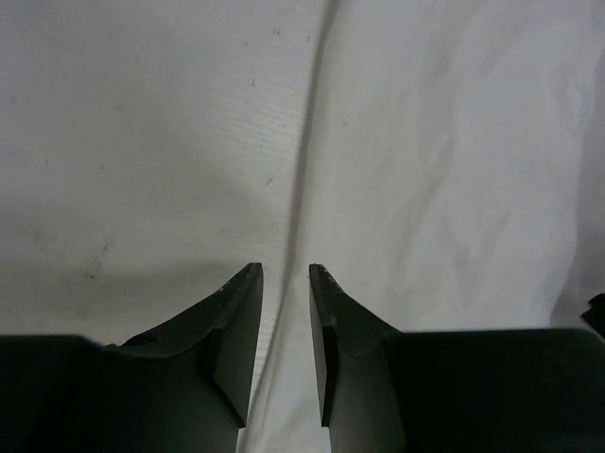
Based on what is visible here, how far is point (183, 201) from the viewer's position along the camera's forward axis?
0.541 ft

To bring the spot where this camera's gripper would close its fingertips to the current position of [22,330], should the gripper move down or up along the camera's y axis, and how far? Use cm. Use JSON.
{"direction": "down", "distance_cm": 2.4}

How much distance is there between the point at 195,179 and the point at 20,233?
0.235ft

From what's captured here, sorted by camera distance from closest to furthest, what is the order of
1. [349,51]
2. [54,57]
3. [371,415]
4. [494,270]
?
[371,415] → [54,57] → [349,51] → [494,270]

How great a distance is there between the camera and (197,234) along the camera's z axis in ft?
0.554

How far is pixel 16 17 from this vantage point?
5.33 inches

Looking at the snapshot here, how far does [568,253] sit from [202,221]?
262 millimetres

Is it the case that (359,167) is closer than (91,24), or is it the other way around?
(91,24)

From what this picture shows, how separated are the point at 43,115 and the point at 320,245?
133 millimetres

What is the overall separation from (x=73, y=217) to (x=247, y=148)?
0.261 ft

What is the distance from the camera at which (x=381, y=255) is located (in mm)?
207

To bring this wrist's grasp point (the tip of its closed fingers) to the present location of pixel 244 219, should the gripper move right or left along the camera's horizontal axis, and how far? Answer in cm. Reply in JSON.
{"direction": "left", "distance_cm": 2.0}

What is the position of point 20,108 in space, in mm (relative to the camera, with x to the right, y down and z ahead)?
(-105, -47, 139)

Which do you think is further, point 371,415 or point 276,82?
point 276,82

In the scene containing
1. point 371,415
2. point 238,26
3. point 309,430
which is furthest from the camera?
point 309,430

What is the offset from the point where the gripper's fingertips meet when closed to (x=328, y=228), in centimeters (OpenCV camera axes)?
(2.2, -1.8, 4.3)

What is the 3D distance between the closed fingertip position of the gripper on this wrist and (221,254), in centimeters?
4.0

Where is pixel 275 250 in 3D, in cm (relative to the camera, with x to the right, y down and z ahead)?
(-1.0, 0.9, 18.4)

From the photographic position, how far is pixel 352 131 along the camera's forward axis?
0.190m

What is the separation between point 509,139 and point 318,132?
5.23 inches

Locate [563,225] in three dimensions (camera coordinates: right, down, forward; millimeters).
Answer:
(191, -5, 260)

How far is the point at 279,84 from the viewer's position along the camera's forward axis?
0.569 feet

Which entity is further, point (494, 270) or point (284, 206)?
point (494, 270)

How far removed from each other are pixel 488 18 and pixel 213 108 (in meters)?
0.171

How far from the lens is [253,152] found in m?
0.173

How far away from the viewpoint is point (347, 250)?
0.199m

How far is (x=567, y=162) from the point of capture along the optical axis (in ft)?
0.828
